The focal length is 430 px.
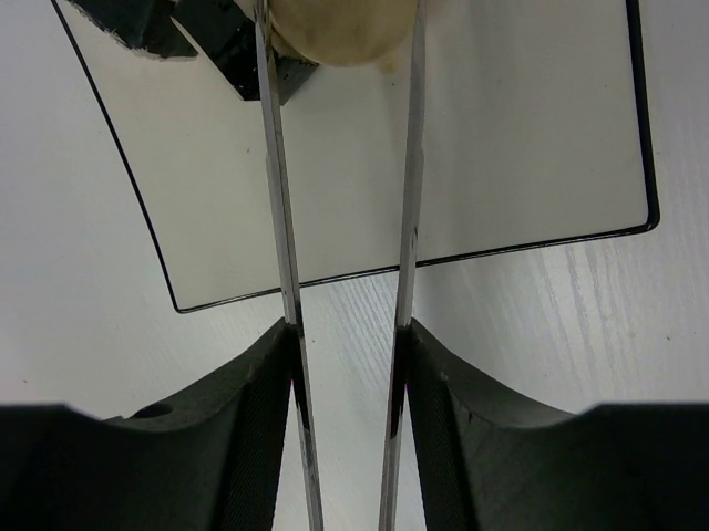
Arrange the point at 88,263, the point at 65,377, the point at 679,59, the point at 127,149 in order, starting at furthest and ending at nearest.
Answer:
the point at 65,377 → the point at 88,263 → the point at 127,149 → the point at 679,59

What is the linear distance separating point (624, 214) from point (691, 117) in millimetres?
38

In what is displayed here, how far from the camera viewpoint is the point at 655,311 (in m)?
0.176

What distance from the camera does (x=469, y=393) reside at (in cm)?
8.4

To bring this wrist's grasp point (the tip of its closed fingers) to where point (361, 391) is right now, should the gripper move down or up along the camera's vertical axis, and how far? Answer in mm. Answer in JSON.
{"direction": "down", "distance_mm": 47}

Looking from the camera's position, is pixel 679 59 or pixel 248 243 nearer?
pixel 679 59

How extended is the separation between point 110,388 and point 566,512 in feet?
1.085

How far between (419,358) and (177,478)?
65 millimetres

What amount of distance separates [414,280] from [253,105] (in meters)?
0.106

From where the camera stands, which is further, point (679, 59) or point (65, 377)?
point (65, 377)

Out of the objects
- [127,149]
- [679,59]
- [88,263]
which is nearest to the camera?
[679,59]

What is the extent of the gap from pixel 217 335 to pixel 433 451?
0.195 m

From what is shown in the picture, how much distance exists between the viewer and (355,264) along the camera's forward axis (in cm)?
20.5

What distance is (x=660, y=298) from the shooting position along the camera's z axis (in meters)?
0.174

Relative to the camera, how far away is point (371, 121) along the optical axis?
0.177 meters

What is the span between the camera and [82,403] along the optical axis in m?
0.318

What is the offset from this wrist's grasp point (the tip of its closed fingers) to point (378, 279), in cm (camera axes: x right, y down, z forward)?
(1.4, -1.5, 5.9)

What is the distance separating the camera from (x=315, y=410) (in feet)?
0.825

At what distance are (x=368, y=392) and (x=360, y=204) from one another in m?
0.105

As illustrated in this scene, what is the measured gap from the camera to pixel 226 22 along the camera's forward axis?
5.50 inches

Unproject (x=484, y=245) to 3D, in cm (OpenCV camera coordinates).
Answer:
(5.6, -0.9, 18.4)

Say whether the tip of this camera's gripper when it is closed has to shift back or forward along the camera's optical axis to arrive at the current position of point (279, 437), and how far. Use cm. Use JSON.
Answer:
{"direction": "back", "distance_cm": 4.3}

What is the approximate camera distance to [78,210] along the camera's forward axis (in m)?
0.250

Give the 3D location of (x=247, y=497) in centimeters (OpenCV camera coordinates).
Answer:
(-1.8, 4.0, 7.4)

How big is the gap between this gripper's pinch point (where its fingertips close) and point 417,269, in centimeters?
6.3

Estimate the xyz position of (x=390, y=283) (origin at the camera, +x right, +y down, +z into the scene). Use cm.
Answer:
(1.8, 0.8, 20.7)

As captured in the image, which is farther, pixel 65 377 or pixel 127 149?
pixel 65 377
